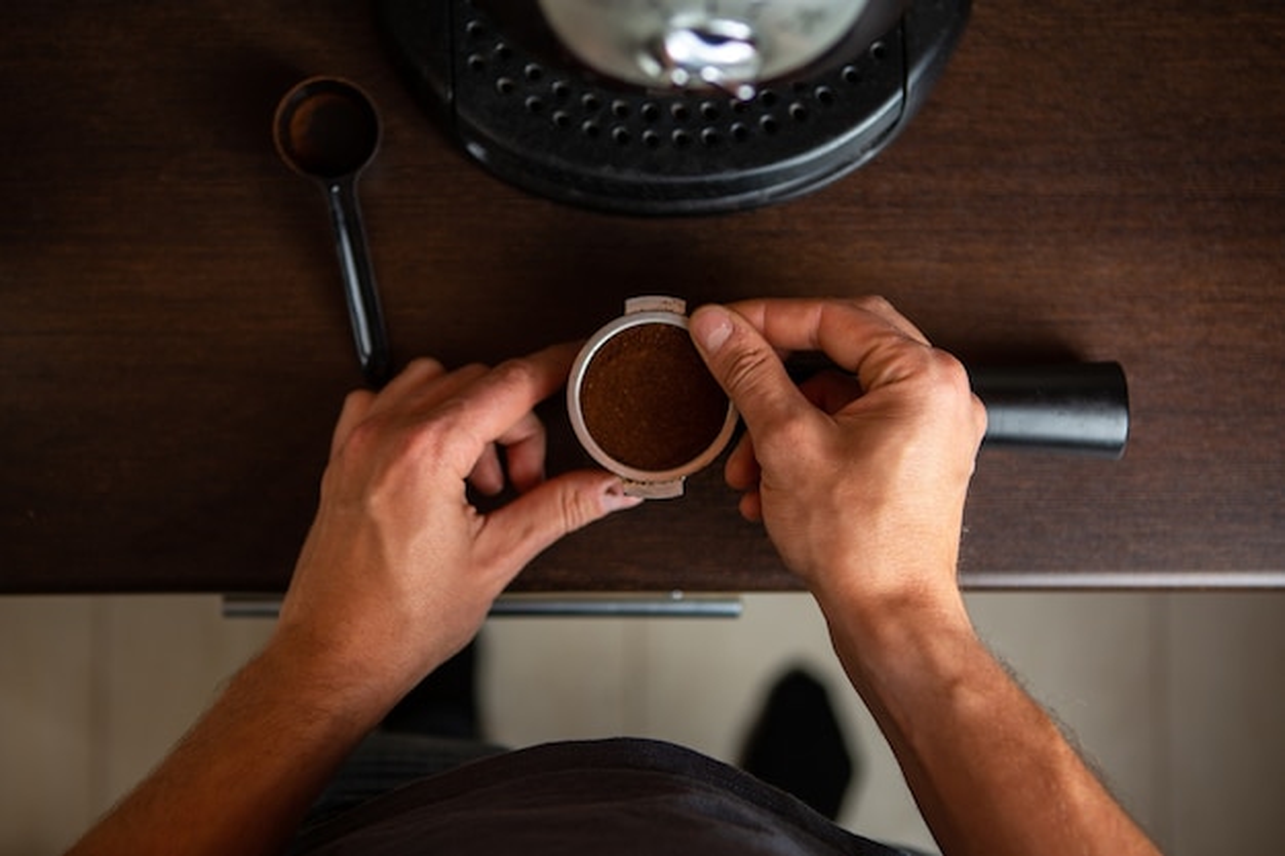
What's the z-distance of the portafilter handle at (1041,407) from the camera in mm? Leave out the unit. 751
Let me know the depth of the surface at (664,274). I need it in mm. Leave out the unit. 788
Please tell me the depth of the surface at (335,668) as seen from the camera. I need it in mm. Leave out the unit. 757
